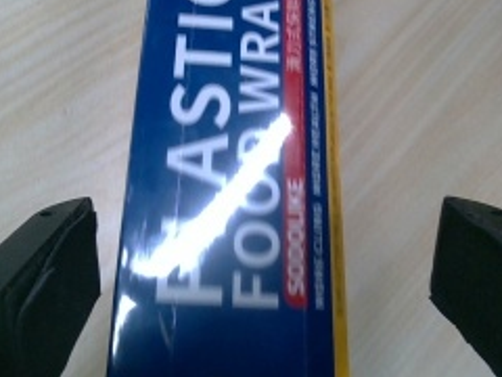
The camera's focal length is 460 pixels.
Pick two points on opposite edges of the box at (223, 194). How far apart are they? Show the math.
Actual size: about 5.1 cm
Opposite edges: (126, 194), (337, 194)
Size in pixels = 337 - 126 = 211 px
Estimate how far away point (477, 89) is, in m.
0.19
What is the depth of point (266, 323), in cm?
9.9
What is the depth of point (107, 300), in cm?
13.7
